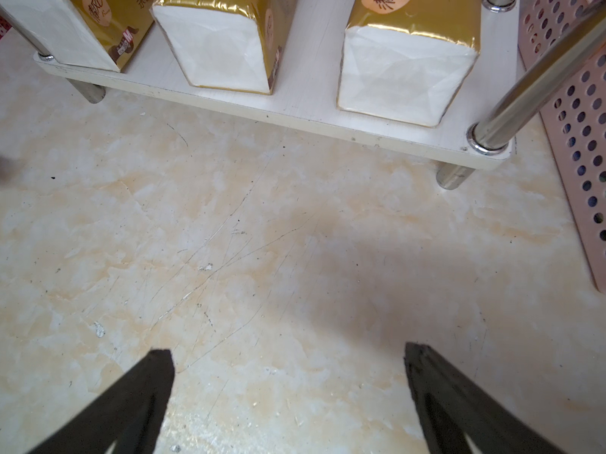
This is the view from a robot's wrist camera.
From the viewpoint of this photo, the spot at pixel [399, 178] is 28.5 cm away.
In camera coordinates, the spot at pixel [100, 18] has a depth of 21.9 cm.
The distance between the lens and the spot at pixel [279, 136] is 30.7 cm.
The camera sees the spot at pixel [363, 141] at a depth of 23.7 cm.
Taking depth into account, the spot at pixel [281, 320] and the spot at pixel [246, 134] are 20.6 cm apart.
The z-distance from the camera to the spot at pixel [246, 134] is 30.8 cm.
The camera sees the spot at pixel [281, 320] at a depth of 24.0 cm.
